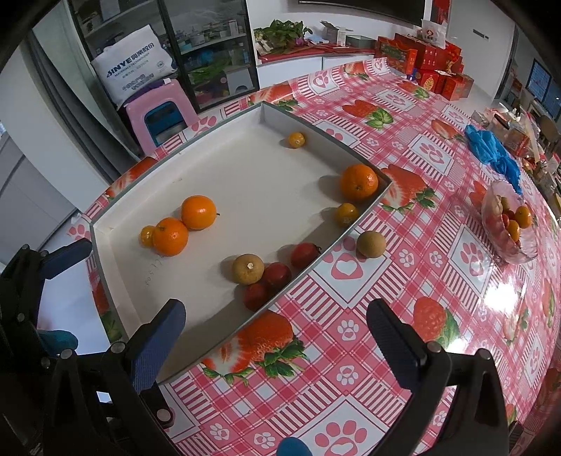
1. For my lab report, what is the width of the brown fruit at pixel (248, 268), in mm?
26mm
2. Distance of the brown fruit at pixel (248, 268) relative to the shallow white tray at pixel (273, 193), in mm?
98mm
